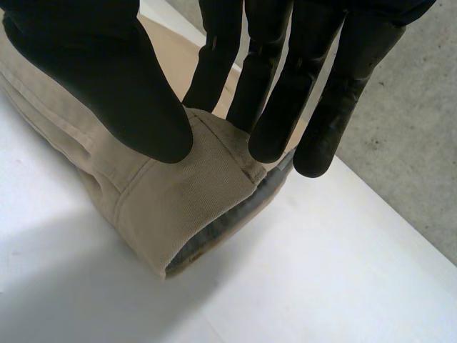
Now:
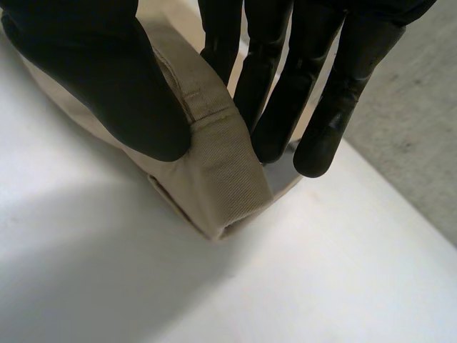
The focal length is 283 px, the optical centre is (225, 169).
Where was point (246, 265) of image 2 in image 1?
[233, 273]
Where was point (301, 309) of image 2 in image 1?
[286, 309]
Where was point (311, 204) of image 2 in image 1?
[290, 207]
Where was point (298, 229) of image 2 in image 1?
[279, 234]
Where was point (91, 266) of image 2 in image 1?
[91, 290]
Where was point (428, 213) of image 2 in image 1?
[397, 205]
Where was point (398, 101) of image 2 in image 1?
[365, 102]
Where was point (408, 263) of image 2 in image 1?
[380, 255]
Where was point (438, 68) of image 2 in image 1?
[399, 70]
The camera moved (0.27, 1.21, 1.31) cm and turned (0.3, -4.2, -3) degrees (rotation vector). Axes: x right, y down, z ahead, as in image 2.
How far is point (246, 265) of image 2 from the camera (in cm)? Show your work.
Same point in image 1: (233, 273)
Lens distortion: small
With the camera's turn undone = (233, 273) rotated by (-0.3, 4.2, 3) degrees = (248, 276)
Disparity in y = 276 - 265 = 11 px
Pixels from centre = 276 - 169 = 107 px
Depth = (focal length * move down - pixels from centre * move ahead) / disparity = (283 * 1.21 - 107 * 1.31) / 11 = (342.43 - 140.17) / 11 = 202.26 / 11 = 18.4 cm
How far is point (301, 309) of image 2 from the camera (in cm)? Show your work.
Same point in image 1: (286, 309)
Lens distortion: small
With the camera's turn undone = (286, 309) rotated by (-0.3, 4.2, 3) degrees = (301, 317)
Disparity in y = 317 - 309 = 8 px, too small to triangulate
Depth ~ 18.0 cm
